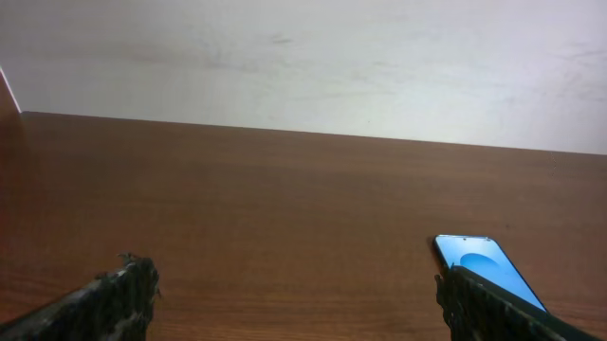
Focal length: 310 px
| the phone at (470, 251) horizontal side vs hand | Right |
| forward gap from fingertips along the gripper's pointing direction to the phone at (470, 251) | 203 mm |
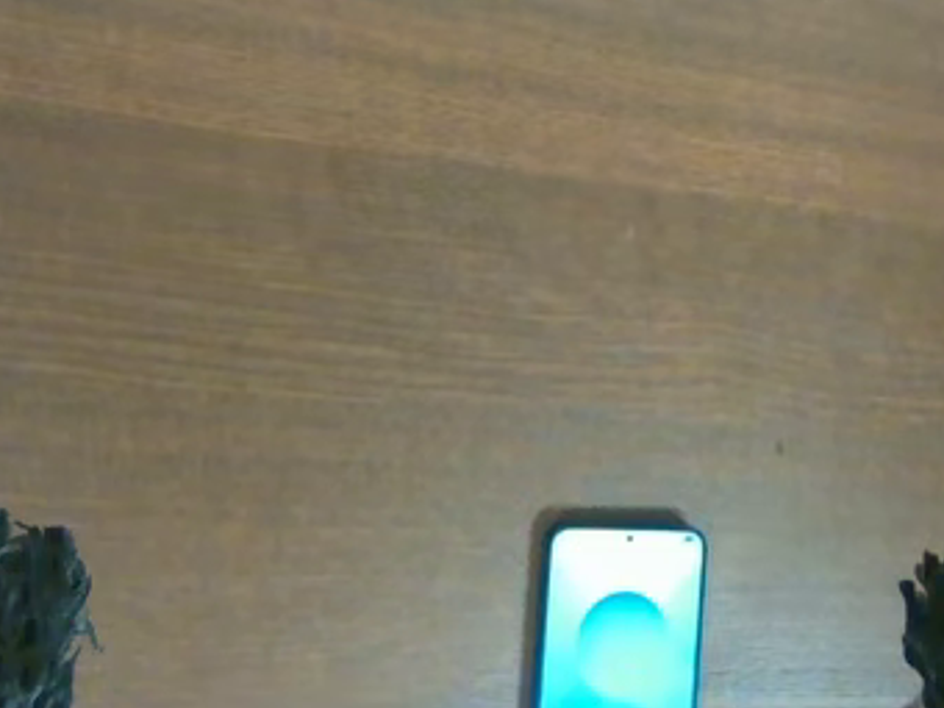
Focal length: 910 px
| the phone at (620, 595) horizontal side vs hand | Right |
| forward gap from fingertips along the gripper's pointing direction to the phone at (620, 595) | 222 mm |
